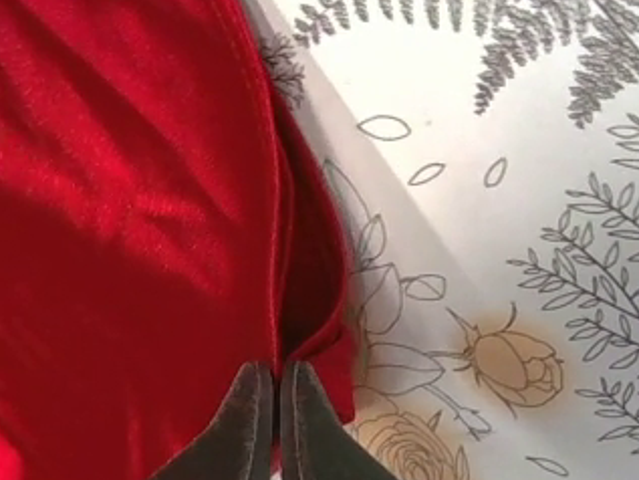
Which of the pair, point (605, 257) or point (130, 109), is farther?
point (130, 109)

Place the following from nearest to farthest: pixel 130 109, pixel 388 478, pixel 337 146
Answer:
pixel 388 478 < pixel 337 146 < pixel 130 109

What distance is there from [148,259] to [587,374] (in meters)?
0.118

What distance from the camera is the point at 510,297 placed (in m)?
0.159

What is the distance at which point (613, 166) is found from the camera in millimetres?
142

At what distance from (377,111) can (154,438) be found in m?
0.125

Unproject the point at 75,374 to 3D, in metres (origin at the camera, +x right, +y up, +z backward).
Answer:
(-0.079, -0.043, -0.251)

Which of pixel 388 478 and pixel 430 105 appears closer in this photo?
pixel 388 478

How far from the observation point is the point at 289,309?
0.614 ft

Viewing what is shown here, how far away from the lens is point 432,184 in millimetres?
164

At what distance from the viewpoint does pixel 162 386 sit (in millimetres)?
227

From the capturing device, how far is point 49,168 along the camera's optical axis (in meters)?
0.232

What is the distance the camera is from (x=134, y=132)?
0.208 meters

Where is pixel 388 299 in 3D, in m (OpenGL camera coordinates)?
(0.015, -0.013, -0.176)

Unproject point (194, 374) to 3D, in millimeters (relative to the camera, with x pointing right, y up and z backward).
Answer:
(-35, -37, -216)

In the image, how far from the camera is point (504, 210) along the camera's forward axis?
15.5 cm

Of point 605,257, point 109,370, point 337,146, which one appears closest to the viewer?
point 605,257

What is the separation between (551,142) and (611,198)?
15 millimetres

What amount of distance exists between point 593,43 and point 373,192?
5.4 centimetres

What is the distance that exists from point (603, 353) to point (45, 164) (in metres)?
0.164

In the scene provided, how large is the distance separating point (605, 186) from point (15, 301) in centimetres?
19.5

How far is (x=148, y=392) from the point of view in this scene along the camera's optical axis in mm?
231
